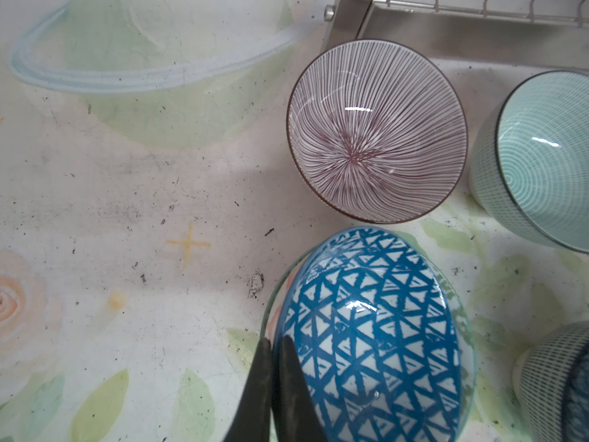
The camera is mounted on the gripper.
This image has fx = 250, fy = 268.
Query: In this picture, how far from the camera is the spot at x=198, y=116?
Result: about 200 mm
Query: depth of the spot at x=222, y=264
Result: about 188 mm
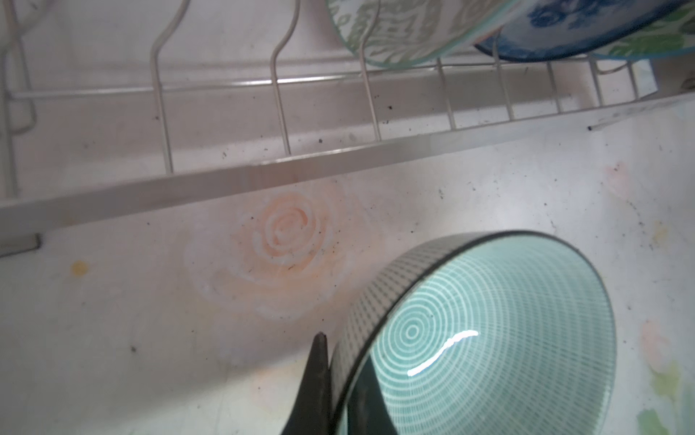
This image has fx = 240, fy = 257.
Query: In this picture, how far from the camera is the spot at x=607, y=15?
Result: about 114 mm
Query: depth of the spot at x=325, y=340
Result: about 88 mm
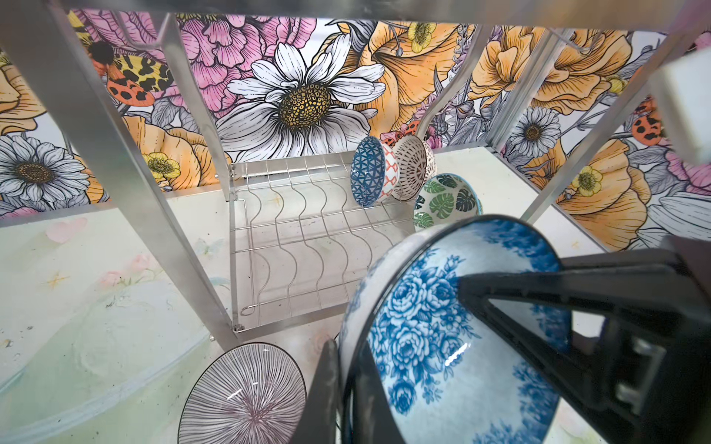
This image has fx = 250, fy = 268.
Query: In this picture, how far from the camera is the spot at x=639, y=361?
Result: about 92 mm
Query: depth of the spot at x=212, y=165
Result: about 501 mm
